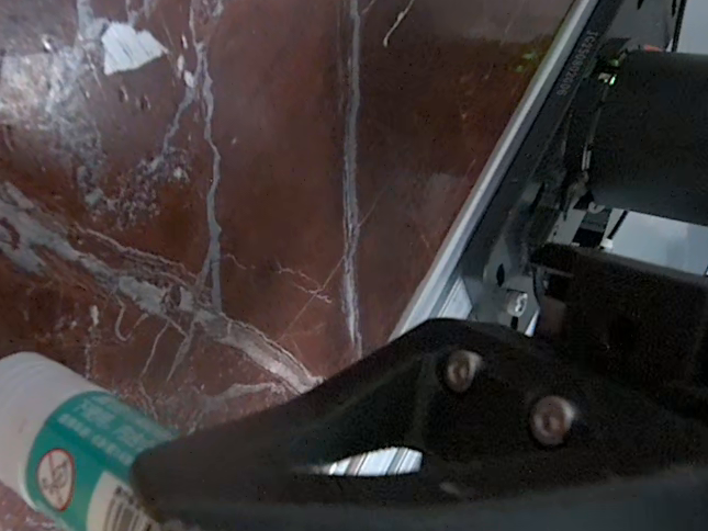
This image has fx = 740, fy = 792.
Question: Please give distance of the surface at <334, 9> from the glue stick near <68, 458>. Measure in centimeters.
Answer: about 13.2 cm

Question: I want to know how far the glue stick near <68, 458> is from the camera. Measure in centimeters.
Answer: about 11.6 cm

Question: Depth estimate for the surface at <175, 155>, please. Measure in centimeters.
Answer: about 16.4 cm

